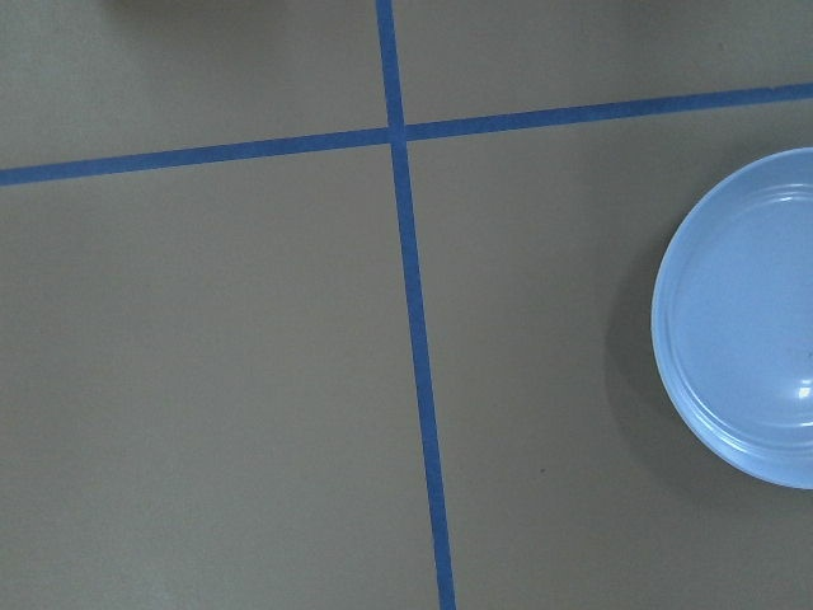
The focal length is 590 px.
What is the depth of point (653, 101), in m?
0.37
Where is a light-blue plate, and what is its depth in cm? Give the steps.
Position in the image: (732, 301)
Edges: (732, 174), (732, 464)
Size in the image = 464 − 174 = 290 px
Actual size ≈ 17.3 cm
Distance from the camera = focal length × actual size ÷ size in the image = 590 × 17.3 ÷ 290 = 35.2 cm
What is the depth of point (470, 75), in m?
0.36
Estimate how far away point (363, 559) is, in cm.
37.4
